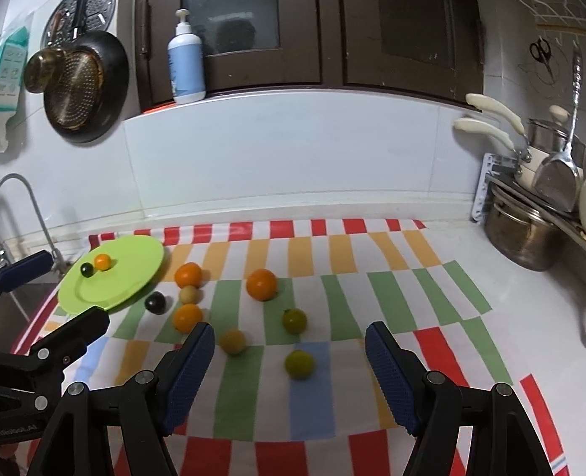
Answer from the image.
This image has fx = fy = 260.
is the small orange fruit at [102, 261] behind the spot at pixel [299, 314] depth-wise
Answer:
Yes
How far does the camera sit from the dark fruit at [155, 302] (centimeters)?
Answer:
Maybe 29.1cm.
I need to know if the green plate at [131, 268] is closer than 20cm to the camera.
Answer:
No
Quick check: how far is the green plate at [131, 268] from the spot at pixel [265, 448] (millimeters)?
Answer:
I get 359mm.
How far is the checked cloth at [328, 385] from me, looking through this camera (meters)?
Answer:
Its depth is about 0.216m.
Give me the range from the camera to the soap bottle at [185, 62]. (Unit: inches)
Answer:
Around 13.2in.
